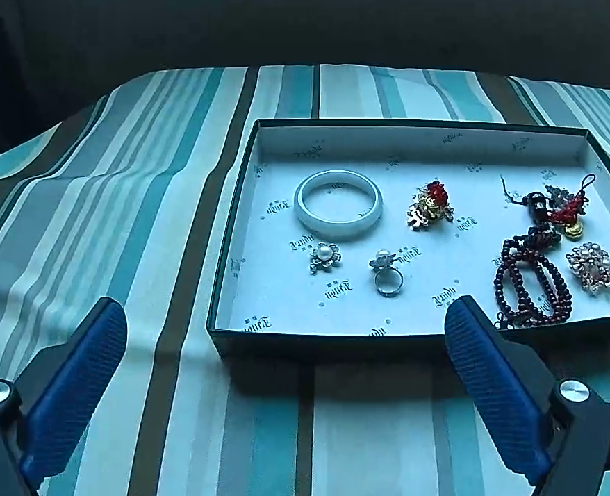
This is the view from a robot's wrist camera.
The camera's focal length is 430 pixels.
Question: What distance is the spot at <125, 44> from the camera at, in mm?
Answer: 717 millimeters, roughly.

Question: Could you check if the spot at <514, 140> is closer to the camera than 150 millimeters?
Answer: No

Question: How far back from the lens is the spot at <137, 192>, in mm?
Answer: I'd estimate 353 millimeters.

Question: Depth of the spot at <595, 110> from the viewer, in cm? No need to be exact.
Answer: Its depth is about 47 centimeters.

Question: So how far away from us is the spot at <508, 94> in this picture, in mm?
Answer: 485 millimeters from the camera.

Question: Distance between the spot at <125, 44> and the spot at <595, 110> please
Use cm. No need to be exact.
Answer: About 83 centimeters, straight-line.

